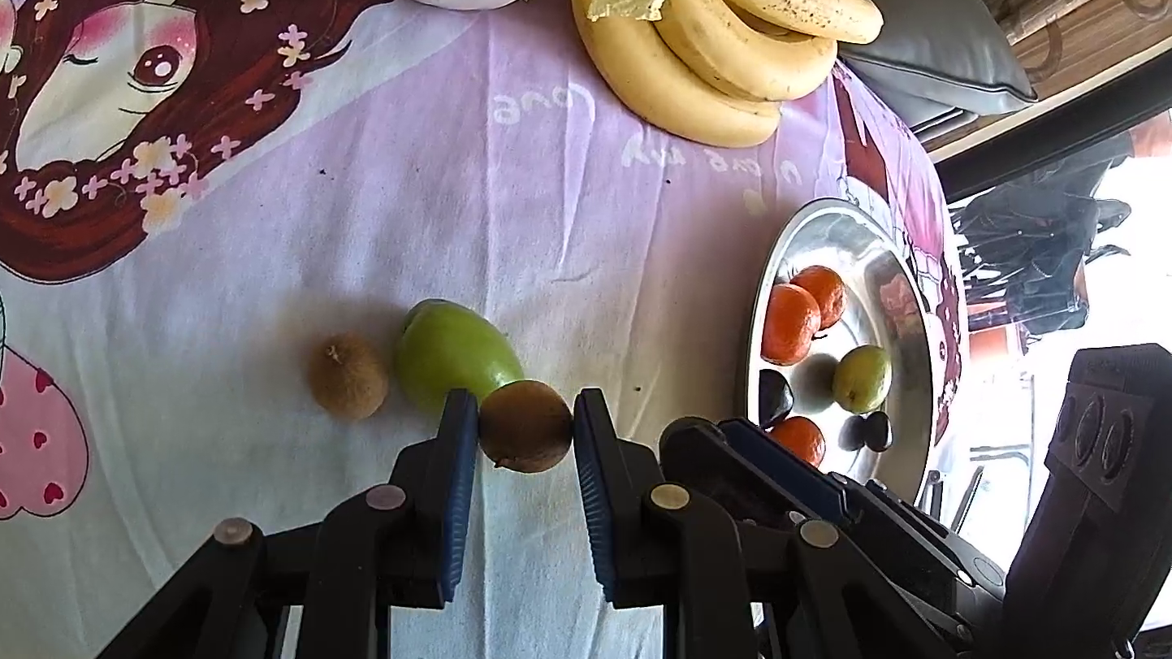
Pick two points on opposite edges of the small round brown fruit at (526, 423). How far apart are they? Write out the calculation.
Real size ≈ 2.3 cm
Edges: (526, 379), (526, 473)
Size in the image = 473 − 379 = 94 px
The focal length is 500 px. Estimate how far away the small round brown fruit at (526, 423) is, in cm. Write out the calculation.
Depth = focal length × real size ÷ size in the image = 500 × 2.3 ÷ 94 = 12.2 cm
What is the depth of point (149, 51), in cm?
14.1
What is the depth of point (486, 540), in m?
0.158
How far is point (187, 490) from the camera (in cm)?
12.1
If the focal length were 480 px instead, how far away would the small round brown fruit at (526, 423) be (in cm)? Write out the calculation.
Depth = focal length × real size ÷ size in the image = 480 × 2.3 ÷ 94 = 11.7 cm
